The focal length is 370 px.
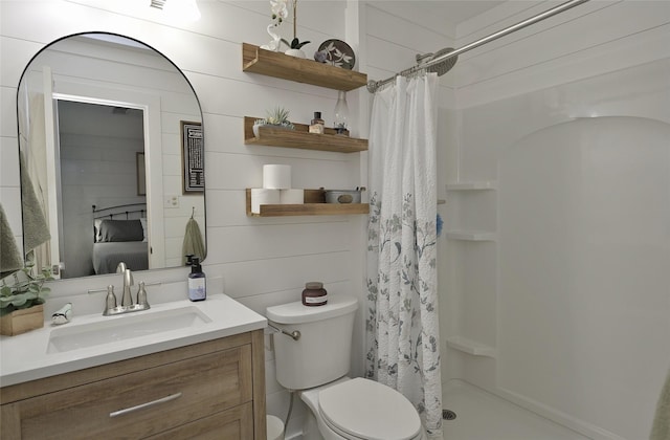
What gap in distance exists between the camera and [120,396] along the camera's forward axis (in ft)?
3.53

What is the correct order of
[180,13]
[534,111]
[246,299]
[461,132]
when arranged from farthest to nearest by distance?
[461,132] > [534,111] > [246,299] > [180,13]

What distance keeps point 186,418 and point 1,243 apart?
2.52ft

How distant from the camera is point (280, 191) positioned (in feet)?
5.72

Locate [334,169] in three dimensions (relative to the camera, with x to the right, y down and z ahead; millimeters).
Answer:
(-3, -283, 2084)

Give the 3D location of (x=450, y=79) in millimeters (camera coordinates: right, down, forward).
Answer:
(786, -956, 2541)

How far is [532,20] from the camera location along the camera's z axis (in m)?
1.45

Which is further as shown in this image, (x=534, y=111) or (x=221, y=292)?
(x=534, y=111)

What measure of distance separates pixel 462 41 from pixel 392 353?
2.09 meters

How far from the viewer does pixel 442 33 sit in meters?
2.51

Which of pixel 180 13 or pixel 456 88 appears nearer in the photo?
pixel 180 13

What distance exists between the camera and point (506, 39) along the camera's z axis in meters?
2.27

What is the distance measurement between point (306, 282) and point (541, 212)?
1.42 metres

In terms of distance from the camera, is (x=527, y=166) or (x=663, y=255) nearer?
(x=663, y=255)

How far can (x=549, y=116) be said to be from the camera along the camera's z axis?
6.81ft

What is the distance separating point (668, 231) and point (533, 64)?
1.11 metres

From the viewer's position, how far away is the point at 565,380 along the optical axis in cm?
208

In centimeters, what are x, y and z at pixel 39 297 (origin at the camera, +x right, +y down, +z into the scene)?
(-99, 26, 126)

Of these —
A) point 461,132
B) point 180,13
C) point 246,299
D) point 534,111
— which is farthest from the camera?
point 461,132

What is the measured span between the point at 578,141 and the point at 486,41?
83 cm

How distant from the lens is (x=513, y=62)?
88.1 inches

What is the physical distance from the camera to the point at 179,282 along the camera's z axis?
1597 mm

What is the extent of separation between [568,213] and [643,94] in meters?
0.65
